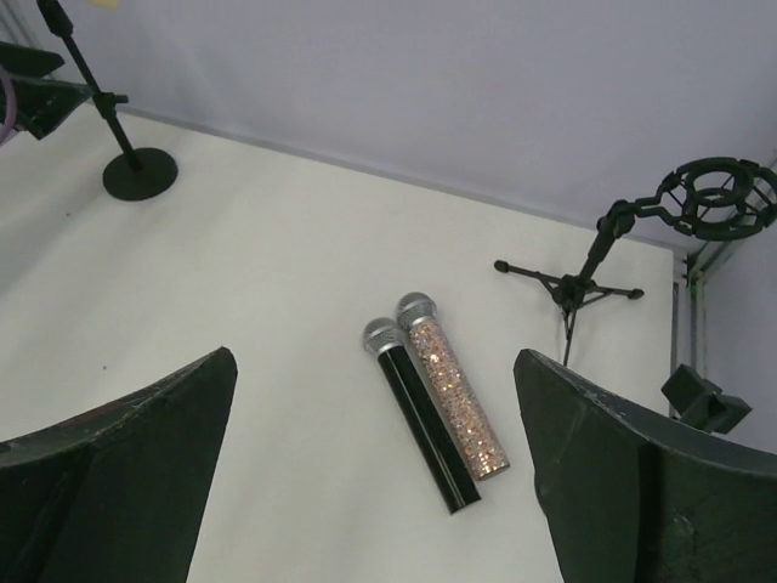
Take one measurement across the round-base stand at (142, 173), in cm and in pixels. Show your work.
Physical span ≈ 11.2 cm
Opposite edges: (105, 186), (175, 163)
Span in pixels = √((175 - 105)² + (186 - 163)²) = 74 px
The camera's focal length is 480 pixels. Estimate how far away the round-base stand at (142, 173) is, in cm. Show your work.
Depth = focal length × physical span / span in pixels = 480 × 11.2 / 74 = 72.6 cm
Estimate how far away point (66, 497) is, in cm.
6.8
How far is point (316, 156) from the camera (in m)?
0.826
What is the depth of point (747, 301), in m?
0.553
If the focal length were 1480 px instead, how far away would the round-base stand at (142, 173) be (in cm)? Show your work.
Depth = focal length × physical span / span in pixels = 1480 × 11.2 / 74 = 224.0 cm
